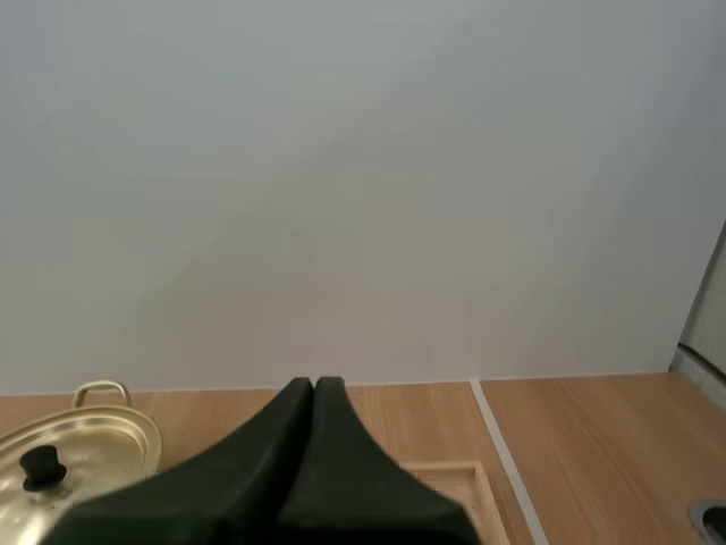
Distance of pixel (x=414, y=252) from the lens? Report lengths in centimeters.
48.7 centimeters
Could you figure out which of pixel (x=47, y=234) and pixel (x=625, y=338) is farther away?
Pixel (x=625, y=338)
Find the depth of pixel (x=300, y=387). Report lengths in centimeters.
10.6 centimeters
